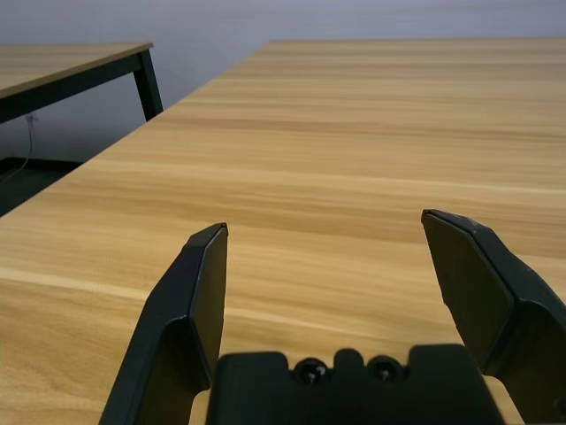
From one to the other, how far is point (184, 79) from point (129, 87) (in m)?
0.29

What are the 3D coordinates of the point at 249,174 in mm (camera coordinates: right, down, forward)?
(-29, -35, 313)

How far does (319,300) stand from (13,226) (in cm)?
24.2

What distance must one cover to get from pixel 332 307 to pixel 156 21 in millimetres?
1277

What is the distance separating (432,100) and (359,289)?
13.61 inches

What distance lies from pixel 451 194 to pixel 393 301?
128 mm

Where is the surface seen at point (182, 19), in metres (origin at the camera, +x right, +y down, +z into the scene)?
(-0.324, -0.633, 1.129)

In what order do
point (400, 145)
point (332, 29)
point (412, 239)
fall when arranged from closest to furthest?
point (412, 239) → point (400, 145) → point (332, 29)

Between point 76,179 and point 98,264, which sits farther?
point 76,179

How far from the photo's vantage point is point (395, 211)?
0.837ft

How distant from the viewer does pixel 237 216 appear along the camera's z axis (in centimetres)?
26.0

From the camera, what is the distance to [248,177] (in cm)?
30.8

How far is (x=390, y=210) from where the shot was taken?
0.26 m

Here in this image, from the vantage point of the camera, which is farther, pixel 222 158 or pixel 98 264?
pixel 222 158

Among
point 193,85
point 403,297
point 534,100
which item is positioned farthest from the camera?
point 193,85

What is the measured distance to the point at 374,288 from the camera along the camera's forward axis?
7.67 inches

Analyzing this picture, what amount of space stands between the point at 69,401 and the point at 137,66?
899mm

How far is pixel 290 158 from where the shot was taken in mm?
333

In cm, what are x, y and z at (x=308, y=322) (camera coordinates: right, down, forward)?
(1.3, 5.5, 17.7)

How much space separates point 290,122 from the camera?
0.41 m

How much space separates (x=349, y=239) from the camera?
232mm

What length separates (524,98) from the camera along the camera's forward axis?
435 mm

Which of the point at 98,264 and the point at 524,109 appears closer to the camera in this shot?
the point at 98,264
